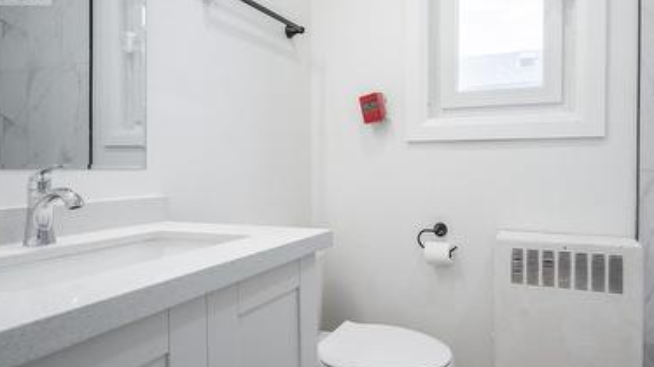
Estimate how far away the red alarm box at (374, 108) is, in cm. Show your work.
Edge pixels: (372, 91), (372, 124)
Real span ≈ 14.0 cm
Span in the image = 124 - 91 = 33 px
Focal length ≈ 420 px
Distance from the camera = focal length · real span / span in the image = 420 · 14.0 / 33 = 178.2 cm
